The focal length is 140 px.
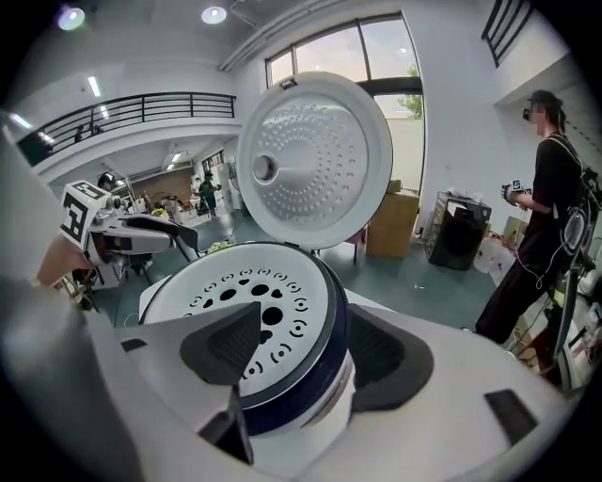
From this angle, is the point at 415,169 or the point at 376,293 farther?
the point at 415,169

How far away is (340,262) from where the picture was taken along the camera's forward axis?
1681 mm

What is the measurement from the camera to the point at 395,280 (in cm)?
132.5

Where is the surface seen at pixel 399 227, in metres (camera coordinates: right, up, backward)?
(1.105, 0.107, -1.447)

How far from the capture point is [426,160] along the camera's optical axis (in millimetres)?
1630

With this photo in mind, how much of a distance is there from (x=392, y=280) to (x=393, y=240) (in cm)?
48.7

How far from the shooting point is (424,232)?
189.3 cm

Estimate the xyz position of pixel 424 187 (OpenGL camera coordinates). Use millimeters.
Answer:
(1946, 781, -1794)

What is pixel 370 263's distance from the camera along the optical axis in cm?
160.6

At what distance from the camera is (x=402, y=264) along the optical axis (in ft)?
4.975

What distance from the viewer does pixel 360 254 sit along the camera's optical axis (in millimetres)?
1774

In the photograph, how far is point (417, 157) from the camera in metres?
1.855

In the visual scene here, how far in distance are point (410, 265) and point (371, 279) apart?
60.9 cm

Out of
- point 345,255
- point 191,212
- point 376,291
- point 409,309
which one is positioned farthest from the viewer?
point 191,212

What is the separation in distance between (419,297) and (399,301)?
0.744ft

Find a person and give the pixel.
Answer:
(546, 207)

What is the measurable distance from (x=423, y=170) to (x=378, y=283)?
202.8 centimetres

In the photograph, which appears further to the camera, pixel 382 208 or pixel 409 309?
pixel 382 208
